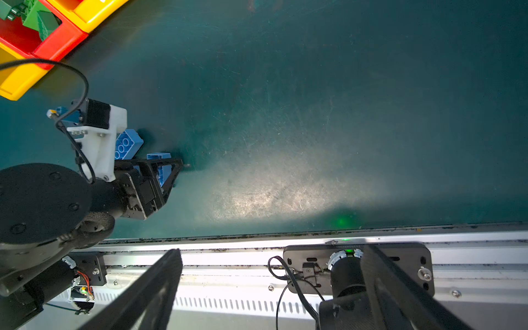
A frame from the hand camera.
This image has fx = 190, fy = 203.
**Quick one: fingertip distance to the light blue lego near 129,142?
[A] 33.5 centimeters
[B] 15.9 centimeters**
[A] 33.5 centimeters

